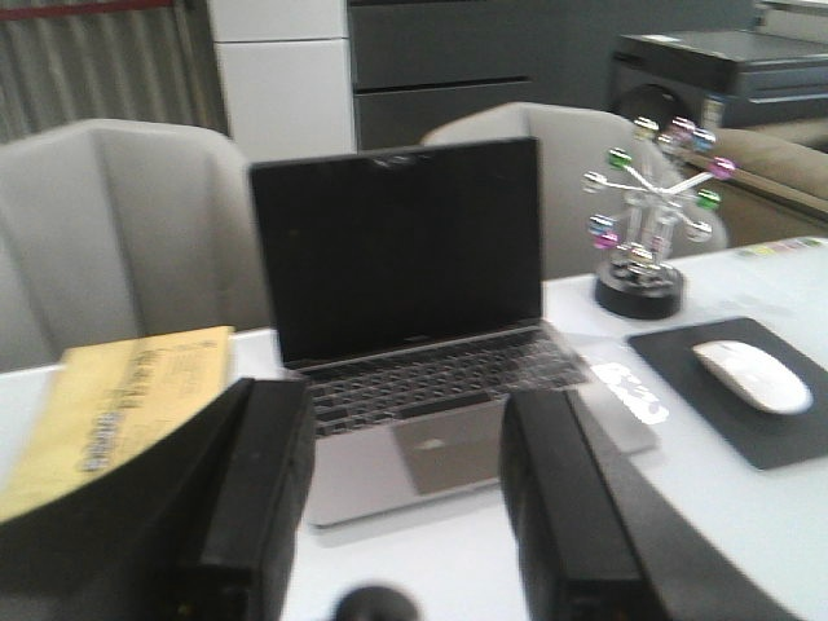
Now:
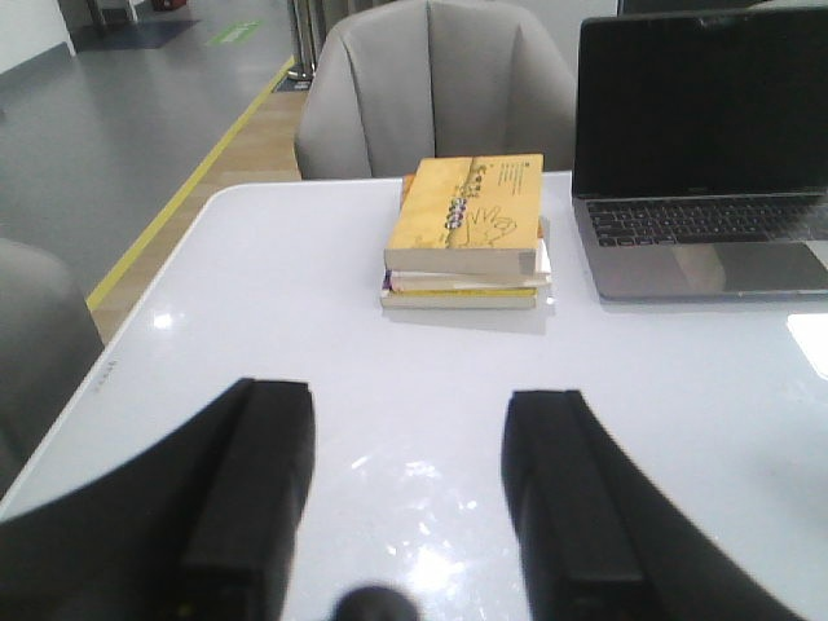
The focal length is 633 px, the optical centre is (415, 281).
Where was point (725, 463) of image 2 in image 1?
out of view
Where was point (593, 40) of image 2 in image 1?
[264, 186]
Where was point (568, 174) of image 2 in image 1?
[272, 334]
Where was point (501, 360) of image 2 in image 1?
out of view
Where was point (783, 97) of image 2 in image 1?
[481, 236]
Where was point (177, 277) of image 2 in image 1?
out of view
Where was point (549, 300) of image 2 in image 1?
hidden
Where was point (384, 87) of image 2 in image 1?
[49, 235]
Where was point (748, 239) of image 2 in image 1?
[470, 401]
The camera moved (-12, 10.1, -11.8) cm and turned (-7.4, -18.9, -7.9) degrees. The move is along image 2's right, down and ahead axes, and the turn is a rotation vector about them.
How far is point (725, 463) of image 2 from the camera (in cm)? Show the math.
Same point in image 1: out of view, so can't triangulate
Depth by eye ≈ 45.6 cm
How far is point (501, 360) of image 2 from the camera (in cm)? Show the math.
Same point in image 1: out of view, so can't triangulate
Depth by eye ≈ 56.2 cm
